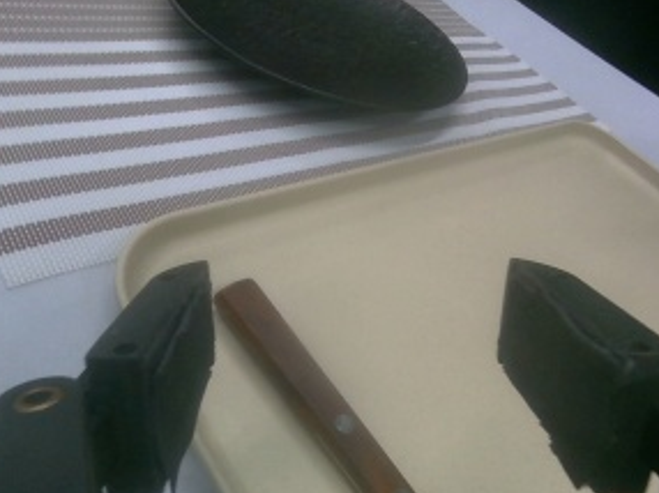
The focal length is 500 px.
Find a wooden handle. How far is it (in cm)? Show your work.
Position in the image: (328, 413)
Edges: (312, 429), (347, 403)
Span in the image = √((347 - 312)² + (429 - 403)²) = 44 px
Actual span ≈ 1.5 cm
Distance from the camera = focal length · actual span / span in the image = 500 · 1.5 / 44 = 17.0 cm
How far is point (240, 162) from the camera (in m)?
0.244
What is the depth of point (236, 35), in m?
0.301
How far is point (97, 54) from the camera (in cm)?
26.8
